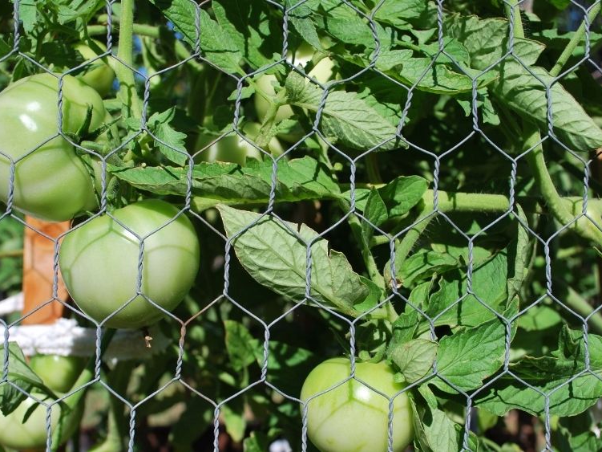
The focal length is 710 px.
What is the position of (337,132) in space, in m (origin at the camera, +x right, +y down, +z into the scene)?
(0.03, -0.08, 0.59)

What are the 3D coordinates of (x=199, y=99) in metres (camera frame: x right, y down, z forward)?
(-0.11, -0.14, 0.81)

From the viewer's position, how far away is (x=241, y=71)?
609mm

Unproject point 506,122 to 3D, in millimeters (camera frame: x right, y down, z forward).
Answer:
(201, -101, 706)

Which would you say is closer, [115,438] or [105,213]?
[105,213]

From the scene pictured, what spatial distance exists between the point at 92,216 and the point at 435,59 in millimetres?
310

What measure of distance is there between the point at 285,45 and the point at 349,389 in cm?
28

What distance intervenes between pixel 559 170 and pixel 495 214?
0.43m

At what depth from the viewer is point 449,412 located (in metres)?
0.82

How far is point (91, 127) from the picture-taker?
567mm

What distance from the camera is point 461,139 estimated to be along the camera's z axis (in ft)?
2.68

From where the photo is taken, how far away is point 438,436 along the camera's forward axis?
58 centimetres

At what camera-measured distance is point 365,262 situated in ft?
2.09

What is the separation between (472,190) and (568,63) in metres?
0.17

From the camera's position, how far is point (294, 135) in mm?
708

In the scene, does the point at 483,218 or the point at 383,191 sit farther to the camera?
the point at 483,218

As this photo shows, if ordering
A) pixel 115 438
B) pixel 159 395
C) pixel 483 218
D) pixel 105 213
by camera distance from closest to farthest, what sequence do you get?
pixel 105 213 < pixel 483 218 < pixel 115 438 < pixel 159 395

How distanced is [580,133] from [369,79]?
19cm

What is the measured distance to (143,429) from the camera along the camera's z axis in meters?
1.32

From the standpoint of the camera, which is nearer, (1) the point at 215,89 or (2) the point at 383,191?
(2) the point at 383,191

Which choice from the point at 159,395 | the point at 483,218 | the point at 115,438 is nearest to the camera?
the point at 483,218

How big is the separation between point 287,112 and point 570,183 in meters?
0.75

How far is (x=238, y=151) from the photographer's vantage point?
698mm
